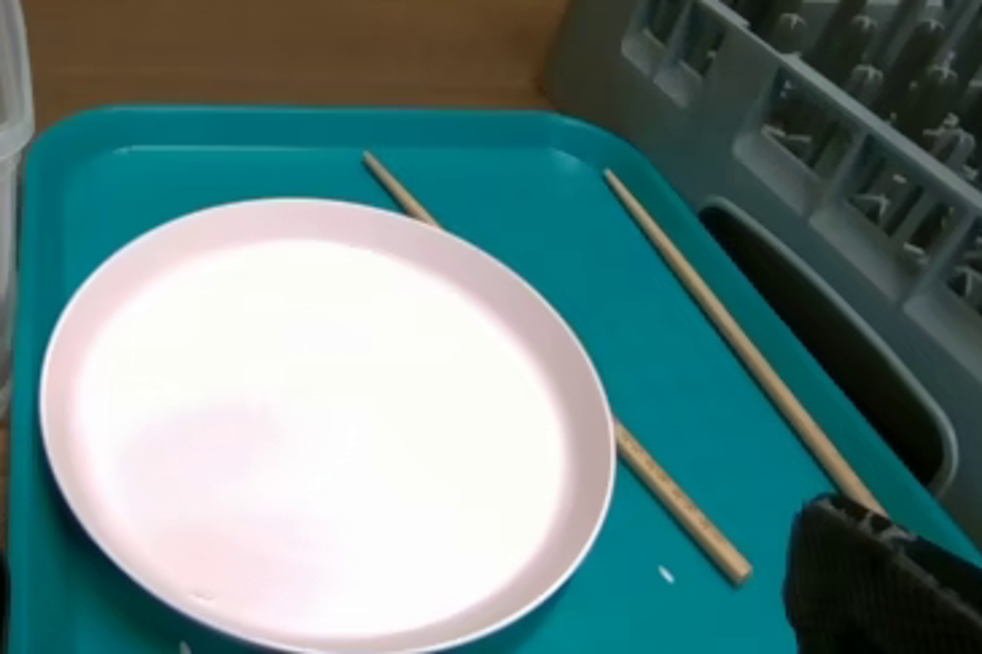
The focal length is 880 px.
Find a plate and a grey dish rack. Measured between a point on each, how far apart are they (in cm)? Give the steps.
Plate: pixel (332, 445), depth ~ 28.6 cm
Grey dish rack: pixel (797, 30), depth ~ 55.5 cm
Offset in the image plane ~ 34.4 cm
Depth offset = 55.5 - 28.6 = 26.9 cm
Distance = sqrt(offset in the image plane**2 + depth offset**2) = sqrt(34.4**2 + 26.9**2) = 43.7 cm
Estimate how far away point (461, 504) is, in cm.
27.6
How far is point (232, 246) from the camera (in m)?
0.338
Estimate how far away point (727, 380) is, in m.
0.351
